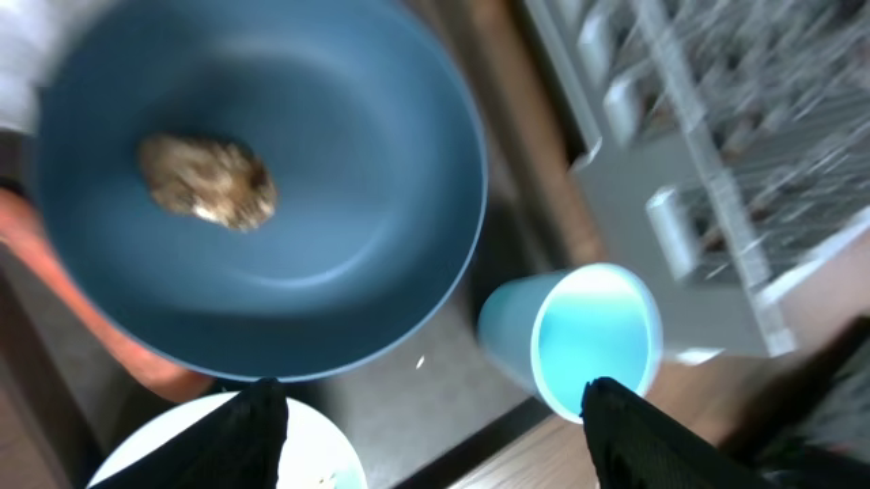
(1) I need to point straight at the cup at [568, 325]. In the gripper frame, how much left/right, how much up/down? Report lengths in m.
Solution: Right: 0.079 metres, down: 0.089 metres.
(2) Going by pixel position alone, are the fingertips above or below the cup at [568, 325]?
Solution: Below.
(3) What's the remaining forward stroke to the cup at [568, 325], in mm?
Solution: 148 millimetres.
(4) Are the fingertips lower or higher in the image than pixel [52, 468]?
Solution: Higher.
